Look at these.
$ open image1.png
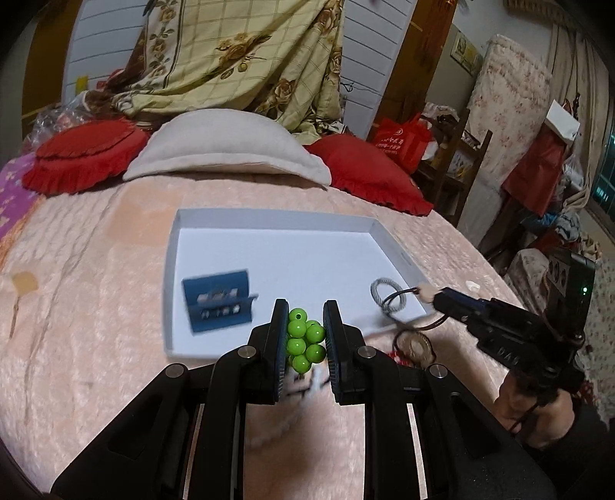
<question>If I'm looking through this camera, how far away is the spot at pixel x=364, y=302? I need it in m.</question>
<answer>0.293m</answer>
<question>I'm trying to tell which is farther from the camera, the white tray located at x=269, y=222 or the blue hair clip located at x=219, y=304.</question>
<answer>the white tray</answer>
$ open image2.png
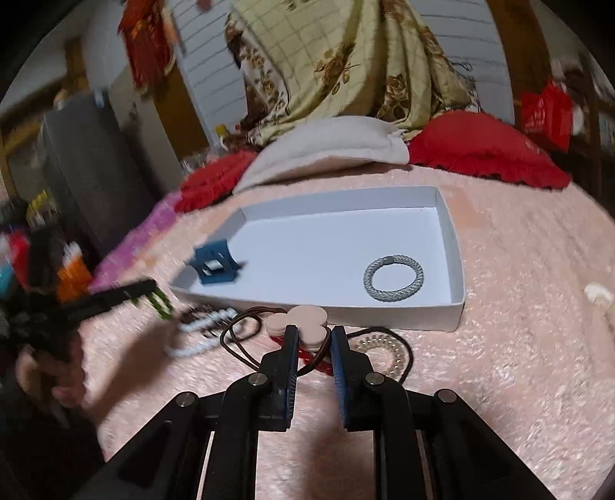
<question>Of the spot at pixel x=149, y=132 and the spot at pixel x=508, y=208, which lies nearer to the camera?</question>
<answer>the spot at pixel x=508, y=208</answer>
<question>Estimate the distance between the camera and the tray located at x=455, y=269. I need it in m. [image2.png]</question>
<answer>0.183m</answer>
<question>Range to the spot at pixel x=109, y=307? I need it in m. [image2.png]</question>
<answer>0.152m</answer>
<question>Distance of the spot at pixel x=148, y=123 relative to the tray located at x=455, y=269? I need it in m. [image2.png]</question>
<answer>1.995m</answer>
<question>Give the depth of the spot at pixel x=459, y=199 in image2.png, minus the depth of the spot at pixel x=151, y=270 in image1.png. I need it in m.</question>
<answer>0.059m</answer>
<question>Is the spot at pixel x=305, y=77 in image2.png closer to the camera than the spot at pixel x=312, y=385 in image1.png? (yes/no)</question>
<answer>no</answer>
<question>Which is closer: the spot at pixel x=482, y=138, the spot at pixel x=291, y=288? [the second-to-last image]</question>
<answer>the spot at pixel x=291, y=288</answer>
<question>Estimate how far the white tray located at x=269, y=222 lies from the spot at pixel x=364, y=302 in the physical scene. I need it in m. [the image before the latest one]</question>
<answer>0.178m</answer>
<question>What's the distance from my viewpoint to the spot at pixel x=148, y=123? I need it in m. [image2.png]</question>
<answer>1.188m</answer>
